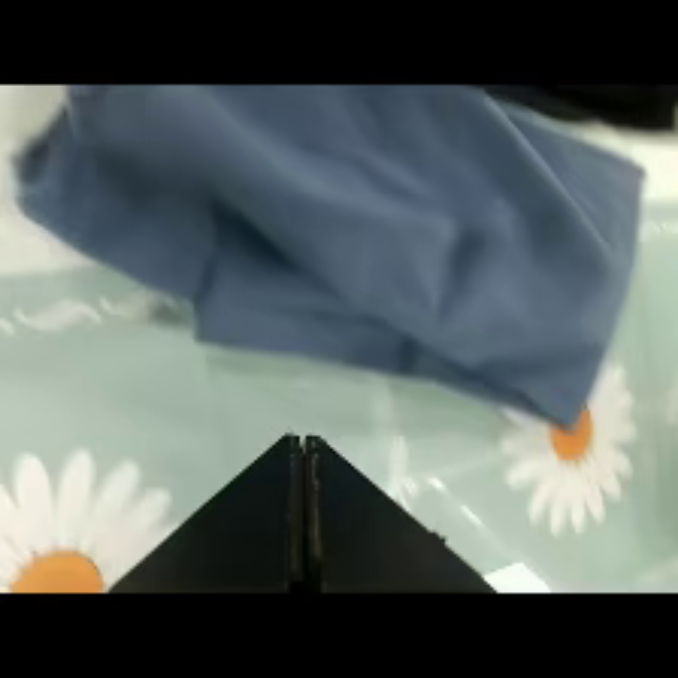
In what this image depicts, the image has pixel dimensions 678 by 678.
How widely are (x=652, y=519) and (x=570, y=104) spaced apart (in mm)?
275

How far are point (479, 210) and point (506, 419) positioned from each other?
0.395 feet

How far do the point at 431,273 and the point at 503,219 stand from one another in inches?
2.31

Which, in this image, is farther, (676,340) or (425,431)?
(676,340)

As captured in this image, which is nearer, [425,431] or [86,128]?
[86,128]

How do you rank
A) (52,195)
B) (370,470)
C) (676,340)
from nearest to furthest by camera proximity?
(52,195) → (370,470) → (676,340)

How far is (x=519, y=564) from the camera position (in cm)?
42.6

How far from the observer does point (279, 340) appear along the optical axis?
0.350 metres

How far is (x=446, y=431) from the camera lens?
0.399m

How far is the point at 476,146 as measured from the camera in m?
0.401

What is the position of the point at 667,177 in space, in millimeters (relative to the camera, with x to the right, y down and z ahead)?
(236, -117, 488)

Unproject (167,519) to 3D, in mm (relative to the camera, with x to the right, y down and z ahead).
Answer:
(-66, 75, 322)

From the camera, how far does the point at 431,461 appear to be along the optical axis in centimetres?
39.4

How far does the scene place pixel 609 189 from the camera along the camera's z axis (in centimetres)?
45.6

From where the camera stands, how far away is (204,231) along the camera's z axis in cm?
33.1

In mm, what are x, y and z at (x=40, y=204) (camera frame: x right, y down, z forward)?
(-112, -60, 296)

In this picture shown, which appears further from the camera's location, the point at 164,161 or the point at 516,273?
the point at 516,273

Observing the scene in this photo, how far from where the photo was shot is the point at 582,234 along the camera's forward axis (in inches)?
16.84

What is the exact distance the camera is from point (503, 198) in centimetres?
41.2

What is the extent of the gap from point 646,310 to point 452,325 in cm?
16.3

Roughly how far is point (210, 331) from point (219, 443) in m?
0.052

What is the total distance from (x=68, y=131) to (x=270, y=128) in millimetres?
93

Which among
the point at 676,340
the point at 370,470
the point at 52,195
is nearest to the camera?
the point at 52,195
